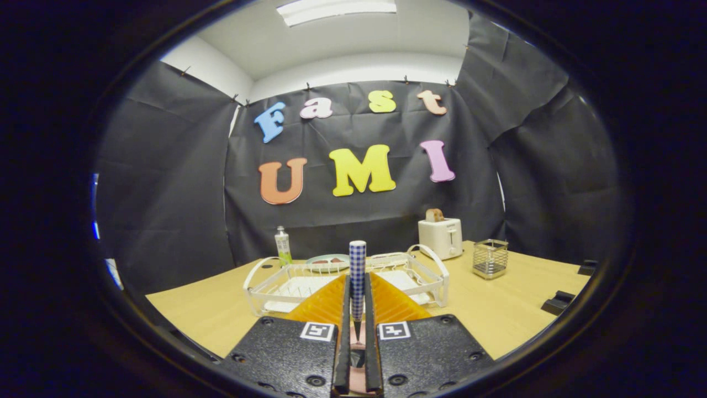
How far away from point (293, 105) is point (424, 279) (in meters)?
1.401

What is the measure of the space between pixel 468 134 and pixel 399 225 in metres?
0.877

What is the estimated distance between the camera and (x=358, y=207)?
94.1 centimetres

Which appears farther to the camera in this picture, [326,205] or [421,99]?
[421,99]

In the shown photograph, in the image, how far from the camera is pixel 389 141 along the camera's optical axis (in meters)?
1.003

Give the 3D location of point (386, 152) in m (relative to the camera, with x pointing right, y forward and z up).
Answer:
(0.166, 0.989, 0.339)

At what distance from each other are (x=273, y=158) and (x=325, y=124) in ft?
1.357

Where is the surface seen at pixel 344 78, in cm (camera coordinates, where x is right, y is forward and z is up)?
(-11.1, 110.3, 117.8)

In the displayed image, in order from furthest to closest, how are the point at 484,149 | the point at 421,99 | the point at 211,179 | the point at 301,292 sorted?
the point at 421,99, the point at 484,149, the point at 211,179, the point at 301,292

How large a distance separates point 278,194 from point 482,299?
105.7 centimetres

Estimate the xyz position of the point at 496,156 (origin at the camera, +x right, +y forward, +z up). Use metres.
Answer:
(0.912, 0.864, 0.352)

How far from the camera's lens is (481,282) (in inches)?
13.11

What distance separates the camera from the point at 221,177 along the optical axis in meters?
0.905

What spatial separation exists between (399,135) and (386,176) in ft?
1.100

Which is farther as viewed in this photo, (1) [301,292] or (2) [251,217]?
(2) [251,217]

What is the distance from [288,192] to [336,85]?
1.003 meters

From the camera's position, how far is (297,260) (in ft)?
2.826

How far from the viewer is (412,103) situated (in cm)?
104.5

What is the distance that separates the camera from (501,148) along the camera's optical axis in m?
0.787

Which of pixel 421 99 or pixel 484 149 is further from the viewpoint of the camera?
pixel 421 99

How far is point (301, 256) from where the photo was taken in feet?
2.977

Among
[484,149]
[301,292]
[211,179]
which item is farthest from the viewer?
[484,149]

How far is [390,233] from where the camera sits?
911 millimetres
